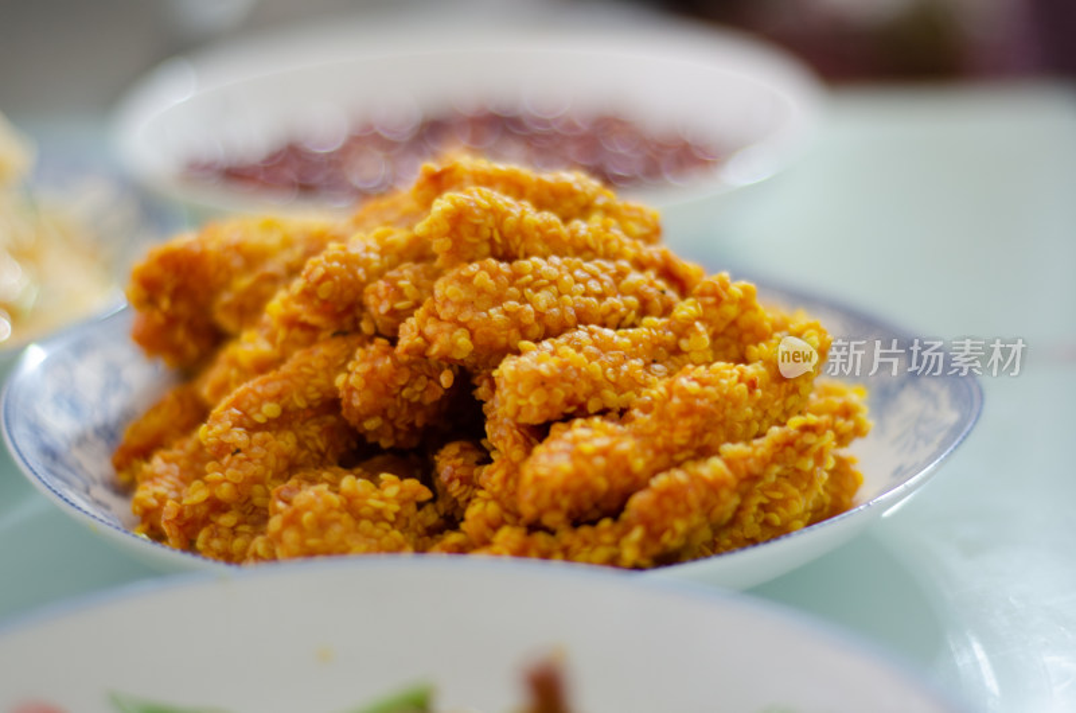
Operator: How long would the golden fried food at pixel x=480, y=389 be if I held it up to a ruler (centimeters)? Format: JSON
Robot: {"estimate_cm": 14.6}
Operator: How long would the fried chicken strip at pixel x=718, y=495 be if I held it up to a ruler (centimeters)? Format: JSON
Robot: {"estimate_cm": 7.7}
Operator: i need the depth for the fried chicken strip at pixel x=718, y=495
Use centimeters. Format: JSON
Robot: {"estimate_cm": 30.3}
